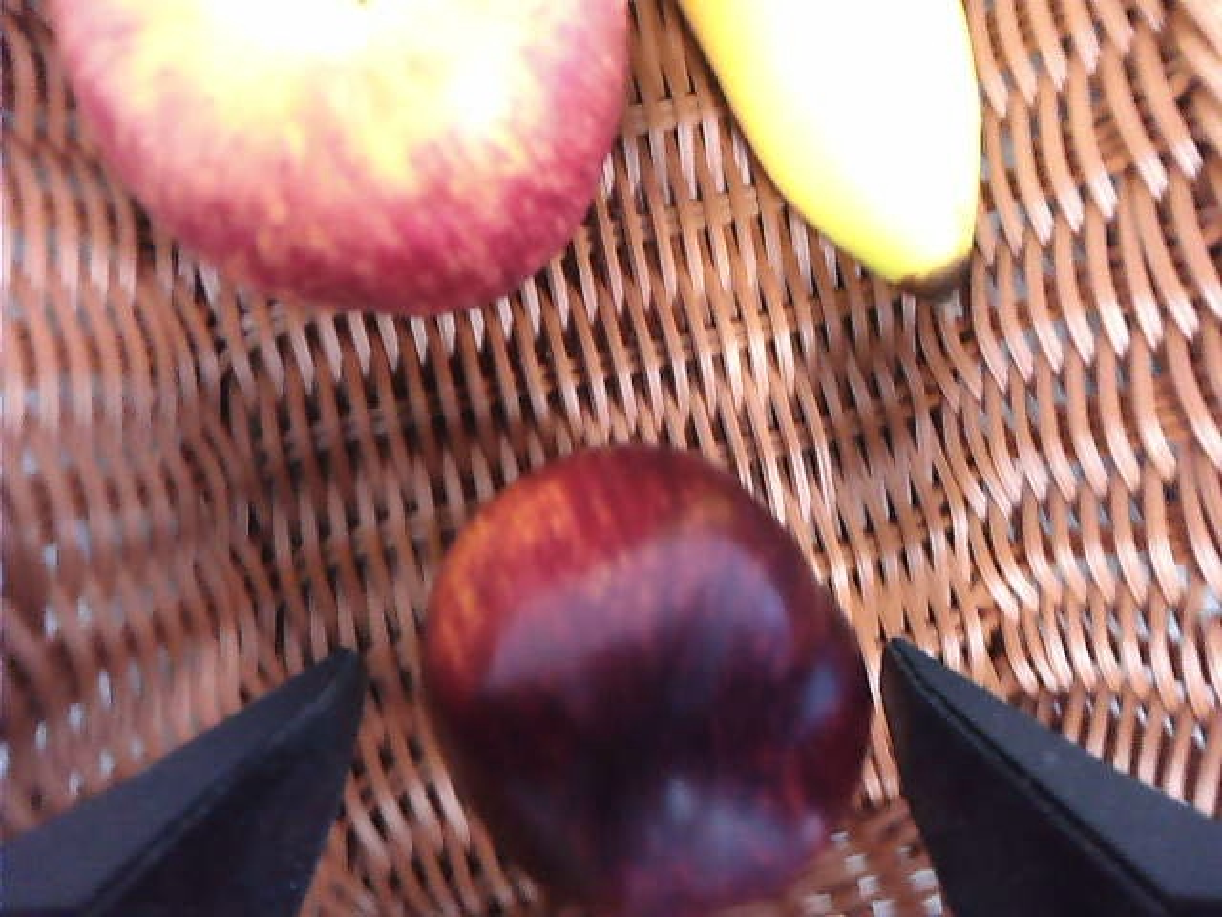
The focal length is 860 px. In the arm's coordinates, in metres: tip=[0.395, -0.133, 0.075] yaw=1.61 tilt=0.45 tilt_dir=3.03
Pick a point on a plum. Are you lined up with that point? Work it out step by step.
Plum: at (638, 667)
Spot straight below the gripper: (632, 668)
Offset right in the picture ≈ -0.001 m
Offset up in the picture ≈ 0.004 m
Picture right, in the arm's axes = (cos(yaw), sin(yaw)) = (cos(1.61), sin(1.61)) = (-0.039, 0.999)
Picture up, in the arm's axes = (-sin(yaw), cos(yaw)) = (-0.999, -0.039)
Move = offset right * picture right + offset up * picture up = -0.001 * (-0.039, 0.999) + 0.004 * (-0.999, -0.039) = (-0.004, -0.001) m
New position = tip + move = (0.395, -0.133) + (-0.004, -0.001) = (0.391, -0.134) m
Length of the move = sqrt((-0.004)^2 + (-0.001)^2) = 0.004 m
Lined up (within 0.02 m)? 0.004 < 0.02, so yes
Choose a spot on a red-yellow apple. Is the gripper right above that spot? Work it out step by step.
Red-yellow apple: at (344, 134)
Spot straight below the gripper: (632, 668)
Offset right in the picture ≈ -0.034 m
Offset up in the picture ≈ 0.062 m
Picture right, in the arm's axes = (cos(yaw), sin(yaw)) = (cos(1.61), sin(1.61)) = (-0.039, 0.999)
Picture up, in the arm's axes = (-sin(yaw), cos(yaw)) = (-0.999, -0.039)
Move = offset right * picture right + offset up * picture up = -0.034 * (-0.039, 0.999) + 0.062 * (-0.999, -0.039) = (-0.061, -0.036) m
New position = tip + move = (0.395, -0.133) + (-0.061, -0.036) = (0.334, -0.169) m
Length of the move = sqrt((-0.061)^2 + (-0.036)^2) = 0.071 m
Lined up (within 0.02 m)? 0.071 >= 0.02, so no
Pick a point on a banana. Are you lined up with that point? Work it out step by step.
Banana: at (841, 115)
Spot straight below the gripper: (632, 668)
Offset right in the picture ≈ 0.031 m
Offset up in the picture ≈ 0.081 m
Picture right, in the arm's axes = (cos(yaw), sin(yaw)) = (cos(1.61), sin(1.61)) = (-0.039, 0.999)
Picture up, in the arm's axes = (-sin(yaw), cos(yaw)) = (-0.999, -0.039)
Move = offset right * picture right + offset up * picture up = 0.031 * (-0.039, 0.999) + 0.081 * (-0.999, -0.039) = (-0.082, 0.028) m
New position = tip + move = (0.395, -0.133) + (-0.082, 0.028) = (0.313, -0.105) m
Length of the move = sqrt((-0.082)^2 + 0.028^2) = 0.087 m
Lined up (within 0.02 m)? 0.087 >= 0.02, so no
